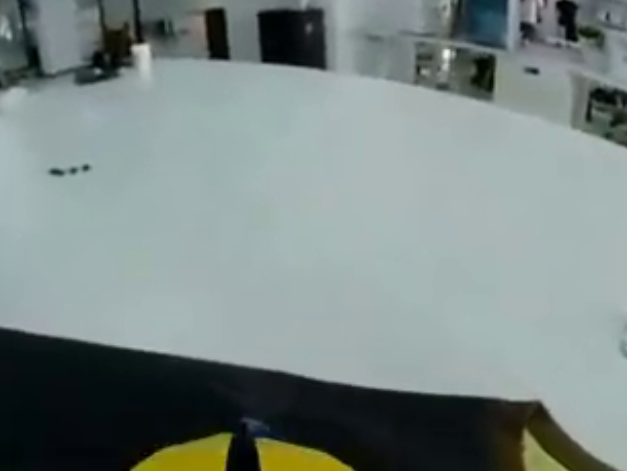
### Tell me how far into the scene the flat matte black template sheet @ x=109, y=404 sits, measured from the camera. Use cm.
21.8 cm

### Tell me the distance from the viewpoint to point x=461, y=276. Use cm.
33.3 cm

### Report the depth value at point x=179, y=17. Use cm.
570.4 cm

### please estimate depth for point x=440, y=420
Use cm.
21.4 cm

